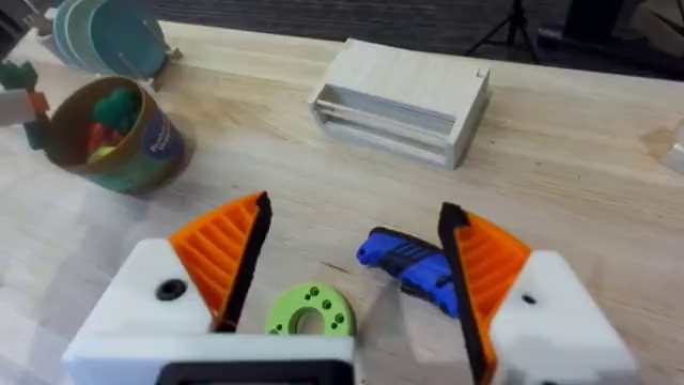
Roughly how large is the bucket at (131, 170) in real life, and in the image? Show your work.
Real span ≈ 15.7 cm
Opposite edges: (71, 96), (152, 187)
Span in the image = √((152 − 71)² + (187 − 96)²) = 122 px
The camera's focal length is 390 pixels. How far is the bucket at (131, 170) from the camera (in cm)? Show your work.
Depth = focal length × real span ÷ span in the image = 390 × 15.7 ÷ 122 = 50.2 cm
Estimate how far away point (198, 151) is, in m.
0.55
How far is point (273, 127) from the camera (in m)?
0.53
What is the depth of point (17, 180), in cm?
60.3
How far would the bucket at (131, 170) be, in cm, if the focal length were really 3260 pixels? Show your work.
Depth = focal length × real span ÷ span in the image = 3260 × 15.7 ÷ 122 = 419.5 cm
